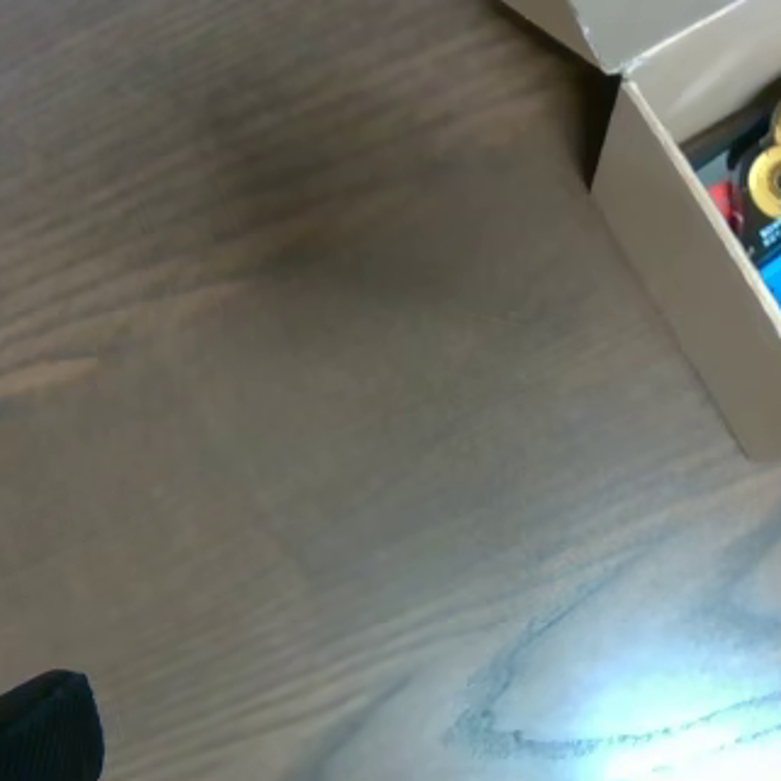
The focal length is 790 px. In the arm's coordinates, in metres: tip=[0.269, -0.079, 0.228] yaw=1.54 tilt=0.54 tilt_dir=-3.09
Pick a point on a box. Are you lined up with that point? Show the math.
Box: pixel (699, 52)
Where the gripper would land: (478, 563)
Error right in the image ≈ 0.071 m
Error up in the image ≈ 0.168 m
Image right, in the arm's axes = (cos(yaw), sin(yaw)) = (cos(1.54), sin(1.54)) = (0.031, 1.000)
Image up, in the arm's axes = (-sin(yaw), cos(yaw)) = (-1.000, 0.031)
Move = error right × image right + error up × image up = 0.071 × (0.031, 1.000) + 0.168 × (-1.000, 0.031) = (-0.166, 0.076) m
Goal = tip + move = (0.269, -0.079) + (-0.166, 0.076) = (0.103, -0.003) m
Length of the move = √((-0.166)² + 0.076²) = 0.183 m
Lined up (within 0.02 m)? 0.183 ≥ 0.02, so no
